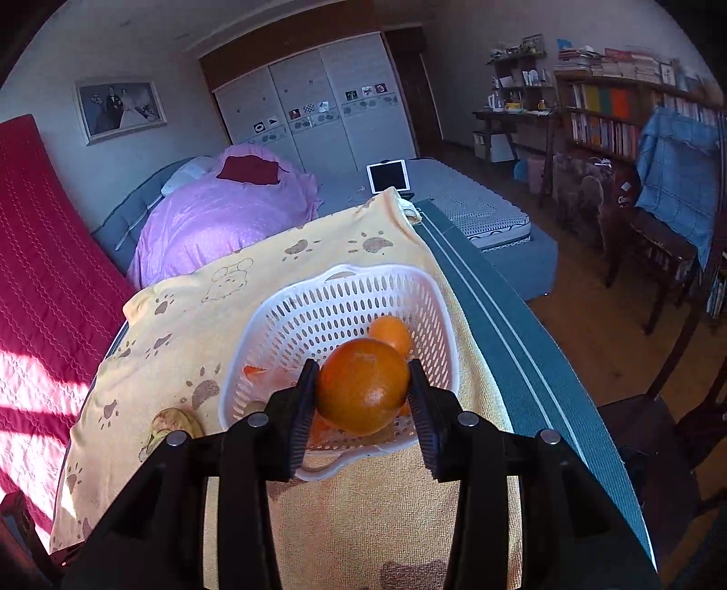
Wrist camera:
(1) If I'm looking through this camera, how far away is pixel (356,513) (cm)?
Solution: ~15.6 centimetres
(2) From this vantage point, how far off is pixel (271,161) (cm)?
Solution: ~189.7 centimetres
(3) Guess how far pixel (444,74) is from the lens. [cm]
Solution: ~326.7 centimetres
